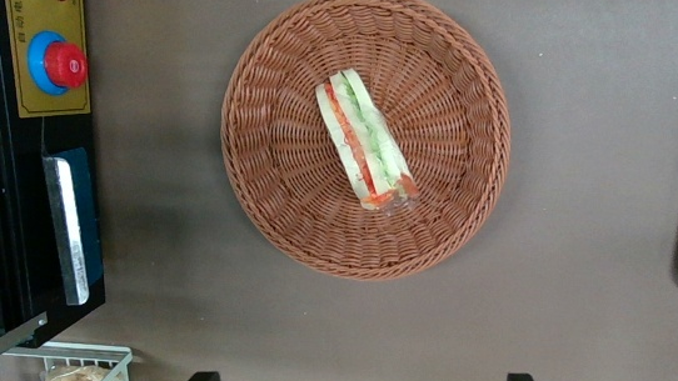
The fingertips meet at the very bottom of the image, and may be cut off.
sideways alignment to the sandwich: 0.8 in to the left
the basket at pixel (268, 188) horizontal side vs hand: Left
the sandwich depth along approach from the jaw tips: 11.8 in
